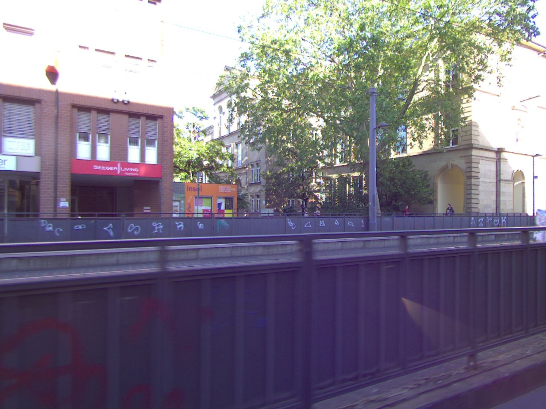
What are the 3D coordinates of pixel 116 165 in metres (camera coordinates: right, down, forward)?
(-8.27, -2.01, 20.14)

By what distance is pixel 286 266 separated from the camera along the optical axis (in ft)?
29.7

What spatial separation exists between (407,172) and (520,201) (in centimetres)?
1089

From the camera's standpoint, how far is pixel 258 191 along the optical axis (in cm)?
4236

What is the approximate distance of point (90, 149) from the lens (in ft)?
64.3

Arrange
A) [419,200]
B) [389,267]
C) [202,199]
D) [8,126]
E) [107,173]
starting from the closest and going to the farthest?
[389,267] < [8,126] < [107,173] < [202,199] < [419,200]

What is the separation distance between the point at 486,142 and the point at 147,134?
85.9 ft

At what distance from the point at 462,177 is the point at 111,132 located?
25.5 metres

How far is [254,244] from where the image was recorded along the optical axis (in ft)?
36.6

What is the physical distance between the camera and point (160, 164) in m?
21.2

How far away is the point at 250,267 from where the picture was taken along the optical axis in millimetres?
8768

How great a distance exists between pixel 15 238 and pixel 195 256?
15.9ft

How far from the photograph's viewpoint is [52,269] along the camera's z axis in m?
8.53

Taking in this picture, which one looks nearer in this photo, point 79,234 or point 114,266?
point 114,266

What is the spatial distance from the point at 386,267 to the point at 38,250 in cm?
841

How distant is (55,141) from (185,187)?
8.08 meters

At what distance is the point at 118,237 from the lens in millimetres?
11569

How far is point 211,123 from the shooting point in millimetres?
55040

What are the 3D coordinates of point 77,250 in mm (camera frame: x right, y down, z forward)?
(-4728, 1070, 9245)

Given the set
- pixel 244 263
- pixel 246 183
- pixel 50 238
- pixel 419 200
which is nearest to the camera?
pixel 244 263

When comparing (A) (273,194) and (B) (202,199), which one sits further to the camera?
(A) (273,194)

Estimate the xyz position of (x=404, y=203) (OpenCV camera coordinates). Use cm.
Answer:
(1237, -13, 3386)

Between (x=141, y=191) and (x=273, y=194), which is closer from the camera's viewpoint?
(x=141, y=191)
